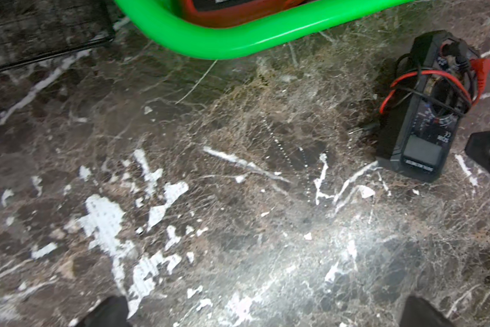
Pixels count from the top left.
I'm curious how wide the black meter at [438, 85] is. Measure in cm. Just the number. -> 6.7
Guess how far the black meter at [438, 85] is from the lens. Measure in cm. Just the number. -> 25.0
